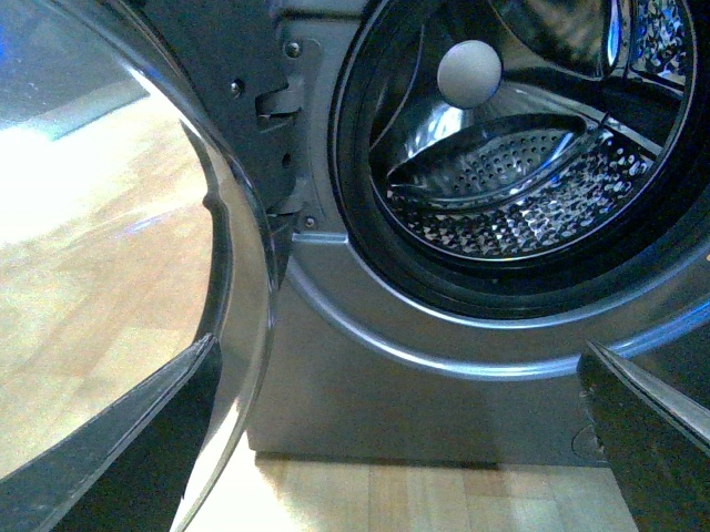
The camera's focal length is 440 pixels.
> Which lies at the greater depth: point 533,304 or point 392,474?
Point 392,474, by depth.
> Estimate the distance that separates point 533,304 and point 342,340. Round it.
About 22 centimetres.
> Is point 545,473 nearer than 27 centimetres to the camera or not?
no
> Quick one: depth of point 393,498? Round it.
Looks like 62 centimetres.
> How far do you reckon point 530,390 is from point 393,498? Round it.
I'd say 25 centimetres.
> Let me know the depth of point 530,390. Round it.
Depth: 55 centimetres.
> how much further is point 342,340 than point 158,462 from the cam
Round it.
That's about 44 centimetres.
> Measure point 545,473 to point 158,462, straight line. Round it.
The distance is about 72 centimetres.
